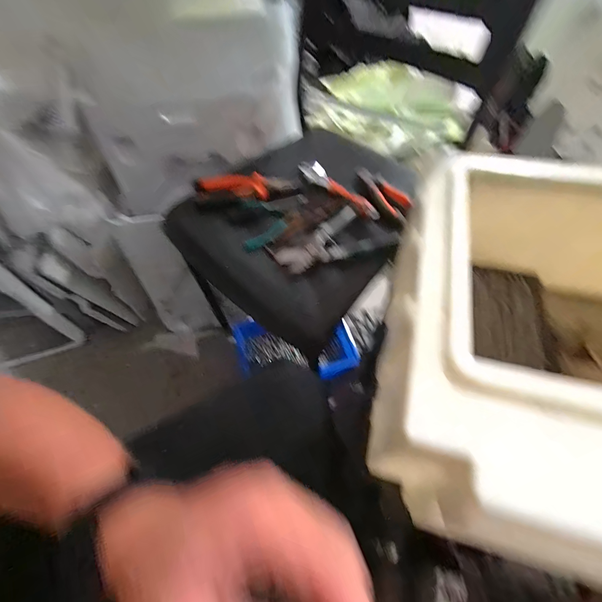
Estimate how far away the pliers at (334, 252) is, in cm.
49.7
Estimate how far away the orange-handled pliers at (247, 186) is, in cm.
57.5
